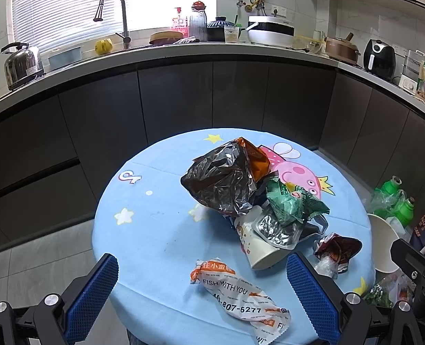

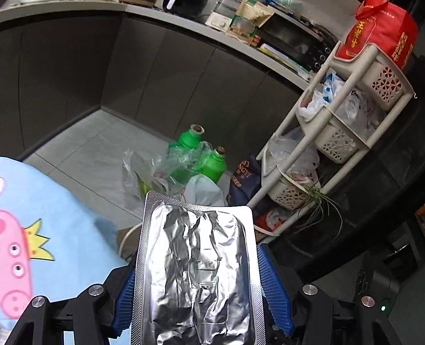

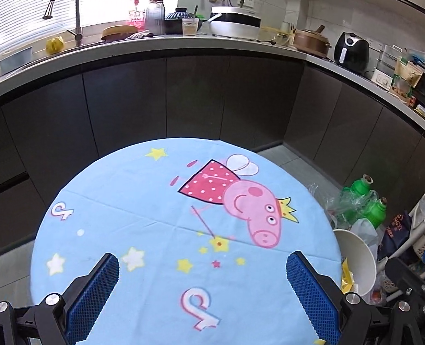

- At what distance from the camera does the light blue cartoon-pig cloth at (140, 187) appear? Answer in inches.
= 15.6
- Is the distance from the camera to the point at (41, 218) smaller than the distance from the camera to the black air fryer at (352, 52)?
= Yep
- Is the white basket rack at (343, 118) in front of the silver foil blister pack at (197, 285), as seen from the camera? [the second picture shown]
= Nope
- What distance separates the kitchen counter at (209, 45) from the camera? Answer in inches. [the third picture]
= 32.6
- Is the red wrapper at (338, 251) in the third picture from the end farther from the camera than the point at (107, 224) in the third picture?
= Nope
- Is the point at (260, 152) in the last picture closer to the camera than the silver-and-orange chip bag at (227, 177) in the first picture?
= Nope
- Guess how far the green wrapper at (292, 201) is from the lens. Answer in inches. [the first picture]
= 9.9
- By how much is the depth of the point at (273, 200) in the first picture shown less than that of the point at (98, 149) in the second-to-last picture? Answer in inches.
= 32.3
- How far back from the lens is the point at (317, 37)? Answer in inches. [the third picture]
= 46.3
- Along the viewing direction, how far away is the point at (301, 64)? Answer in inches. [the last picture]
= 49.6
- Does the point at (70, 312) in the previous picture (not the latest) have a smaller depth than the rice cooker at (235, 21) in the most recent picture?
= Yep
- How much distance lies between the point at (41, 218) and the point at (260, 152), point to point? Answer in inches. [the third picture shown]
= 59.1
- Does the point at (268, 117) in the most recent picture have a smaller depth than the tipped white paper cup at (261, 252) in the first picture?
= Nope
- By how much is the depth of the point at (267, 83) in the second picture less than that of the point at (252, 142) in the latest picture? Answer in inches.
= 16.6
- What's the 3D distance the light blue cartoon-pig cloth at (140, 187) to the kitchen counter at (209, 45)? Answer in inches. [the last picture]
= 29.8
